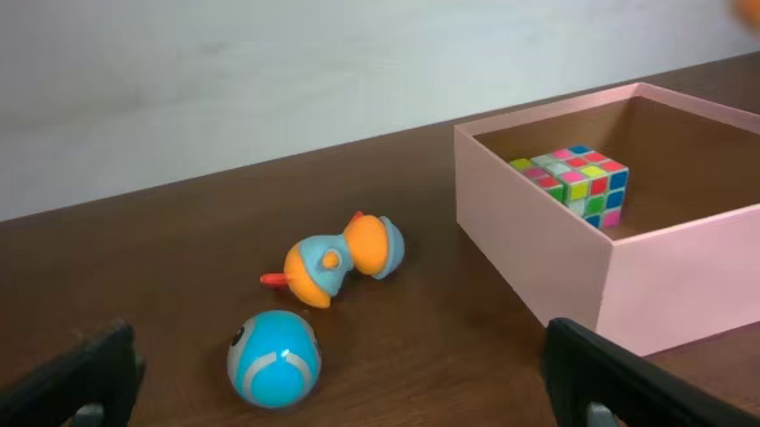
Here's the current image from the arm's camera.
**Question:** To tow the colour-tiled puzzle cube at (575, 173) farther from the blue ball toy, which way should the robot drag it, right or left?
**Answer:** right

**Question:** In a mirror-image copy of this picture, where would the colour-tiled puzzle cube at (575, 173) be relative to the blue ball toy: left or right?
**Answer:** left

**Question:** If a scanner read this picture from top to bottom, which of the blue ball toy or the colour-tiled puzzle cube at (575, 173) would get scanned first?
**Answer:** the colour-tiled puzzle cube

